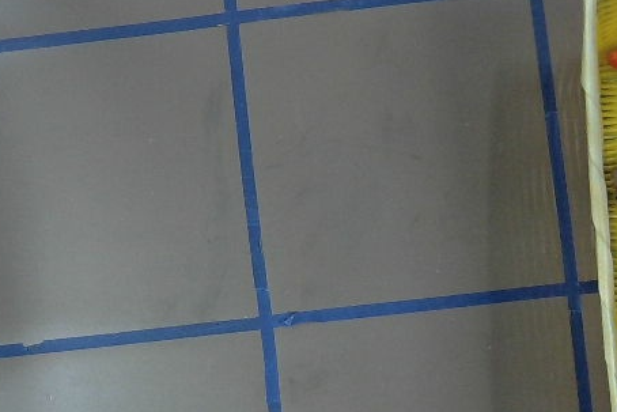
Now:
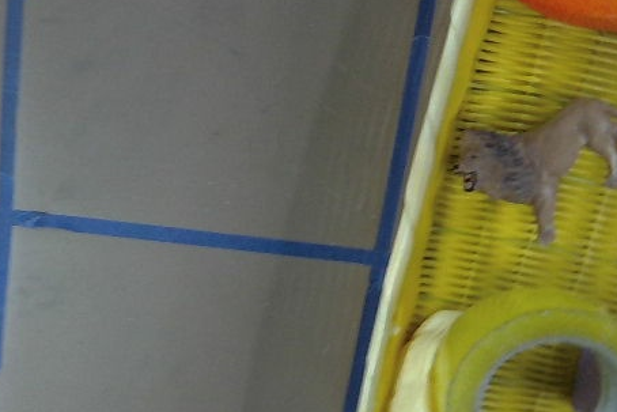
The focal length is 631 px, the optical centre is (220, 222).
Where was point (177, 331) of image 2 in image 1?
[423, 387]
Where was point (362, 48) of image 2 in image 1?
[509, 131]
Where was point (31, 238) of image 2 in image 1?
[290, 335]
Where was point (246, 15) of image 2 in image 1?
[416, 128]
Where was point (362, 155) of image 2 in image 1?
[533, 210]
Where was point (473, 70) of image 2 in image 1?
[602, 125]
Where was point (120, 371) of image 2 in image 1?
out of view
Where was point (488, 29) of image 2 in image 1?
[601, 95]
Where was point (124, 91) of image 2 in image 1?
[339, 204]
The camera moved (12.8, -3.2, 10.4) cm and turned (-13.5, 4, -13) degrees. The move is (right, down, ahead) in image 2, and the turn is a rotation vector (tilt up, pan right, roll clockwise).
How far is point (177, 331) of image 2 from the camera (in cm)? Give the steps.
Match in image 1: (423, 387)
Lens distortion: small
Corrected for the turn = (423, 387) rotated by (13.5, -4, 13) degrees = (345, 268)
Disparity in x = 345 − 177 = 168 px
Pixels from centre = 345 − 220 = 125 px
Depth = (focal length × move right − pixels from centre × move ahead) / disparity = (631 × 12.8 − 125 × 10.4) / 168 = (8076.8 − 1300) / 168 = 6776.8 / 168 = 40.3 cm
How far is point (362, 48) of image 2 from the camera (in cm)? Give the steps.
Match in image 1: (509, 131)
Lens distortion: small
Corrected for the turn = (509, 131) rotated by (13.5, -4, 13) degrees = (501, 44)
Disparity in x = 501 − 362 = 139 px
Pixels from centre = 501 − 220 = 281 px
Depth = (focal length × move right − pixels from centre × move ahead) / disparity = (631 × 12.8 − 281 × 10.4) / 139 = (8076.8 − 2922.4) / 139 = 5154.4 / 139 = 37.1 cm
